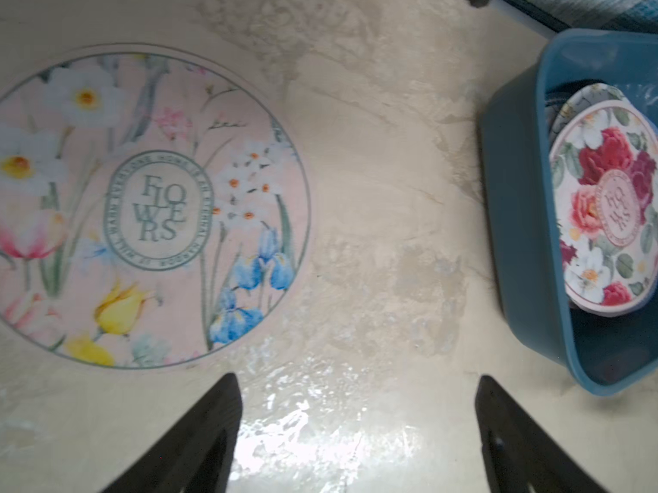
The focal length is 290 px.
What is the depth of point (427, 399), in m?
0.23
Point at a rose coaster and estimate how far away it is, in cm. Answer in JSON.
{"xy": [610, 177], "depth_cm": 26.0}
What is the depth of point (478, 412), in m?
0.10
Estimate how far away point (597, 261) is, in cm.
25.7
